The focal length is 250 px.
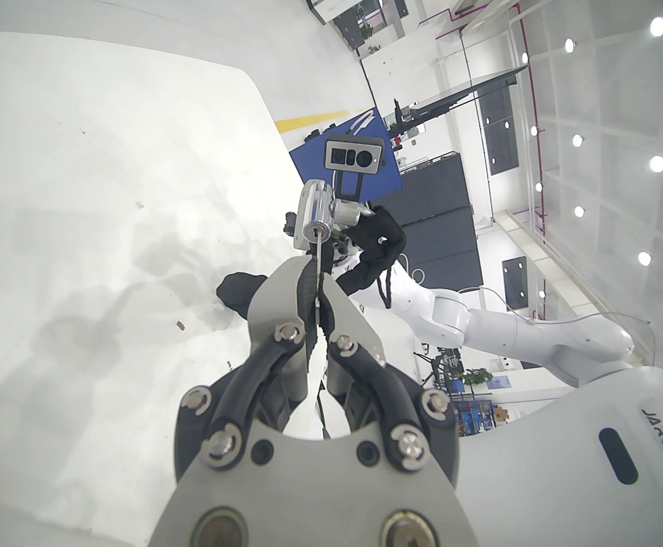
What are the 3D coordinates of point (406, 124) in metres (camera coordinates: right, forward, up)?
(0.875, 2.362, 1.493)

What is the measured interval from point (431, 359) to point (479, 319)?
17.888 feet

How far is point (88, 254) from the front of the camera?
0.20 meters

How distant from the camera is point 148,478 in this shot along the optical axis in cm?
19.7

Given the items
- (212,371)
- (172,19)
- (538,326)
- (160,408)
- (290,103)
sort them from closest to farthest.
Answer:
1. (160,408)
2. (212,371)
3. (538,326)
4. (172,19)
5. (290,103)

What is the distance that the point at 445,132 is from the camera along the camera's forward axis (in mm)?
5465

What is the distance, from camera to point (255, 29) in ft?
6.95

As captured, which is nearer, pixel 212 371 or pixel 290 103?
pixel 212 371

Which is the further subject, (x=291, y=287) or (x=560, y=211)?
(x=560, y=211)

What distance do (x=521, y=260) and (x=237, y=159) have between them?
7401mm

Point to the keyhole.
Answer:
(317,232)

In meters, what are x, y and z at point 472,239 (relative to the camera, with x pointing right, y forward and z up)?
(2.472, 3.884, 0.617)

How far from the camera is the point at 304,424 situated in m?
0.41

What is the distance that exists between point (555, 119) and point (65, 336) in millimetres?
7101

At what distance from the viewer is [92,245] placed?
0.682 feet

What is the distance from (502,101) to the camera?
16.213ft

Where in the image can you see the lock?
(310, 207)

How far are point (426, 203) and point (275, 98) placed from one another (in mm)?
2732

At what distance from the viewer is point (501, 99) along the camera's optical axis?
493.3 centimetres
